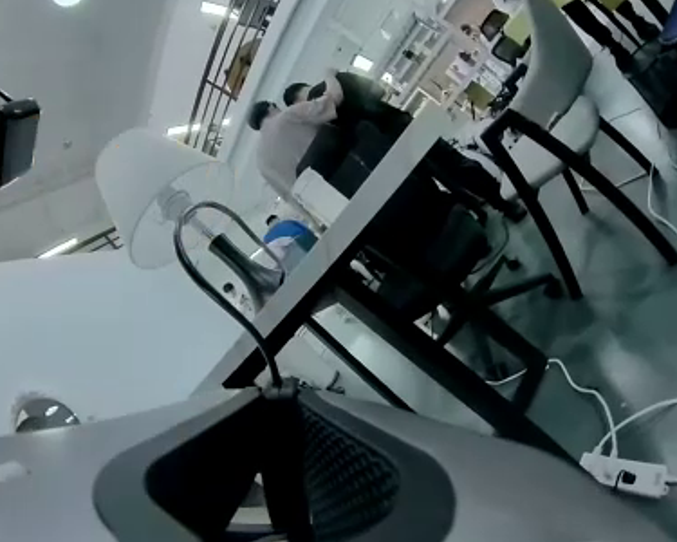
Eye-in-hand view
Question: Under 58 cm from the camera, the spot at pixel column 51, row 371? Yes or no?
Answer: No

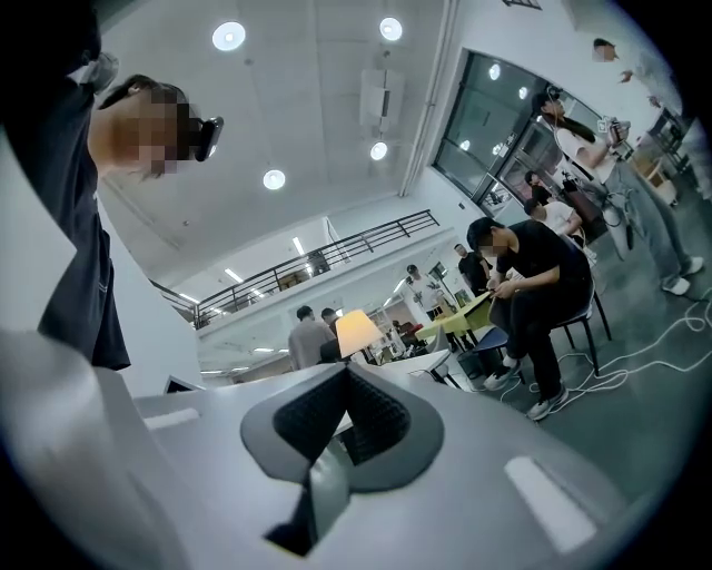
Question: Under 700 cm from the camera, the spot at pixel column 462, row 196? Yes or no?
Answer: Yes

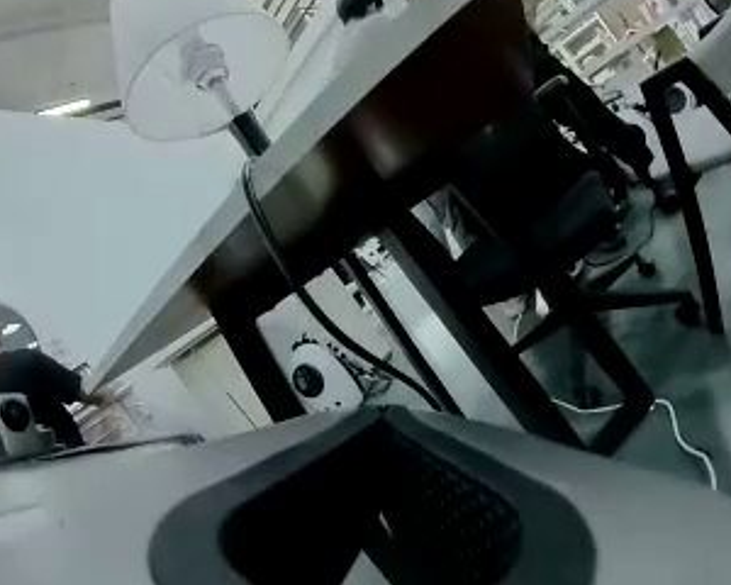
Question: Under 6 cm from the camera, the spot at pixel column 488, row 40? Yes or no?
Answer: No

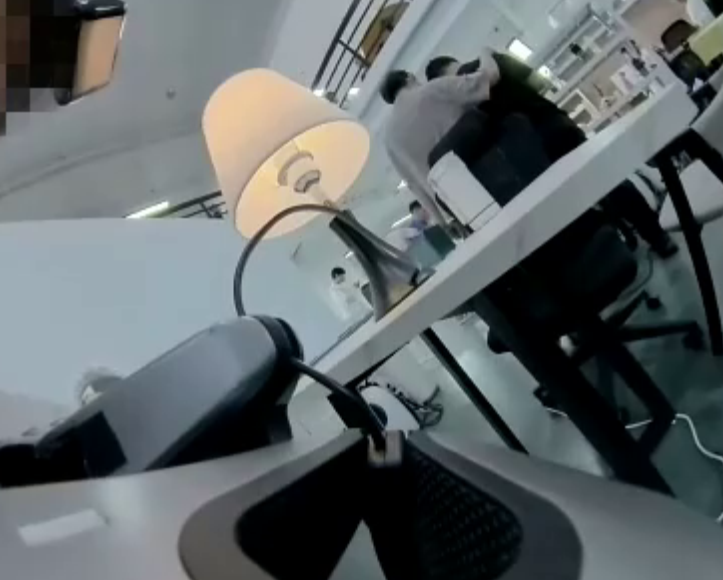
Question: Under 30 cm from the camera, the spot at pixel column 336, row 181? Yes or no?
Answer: No

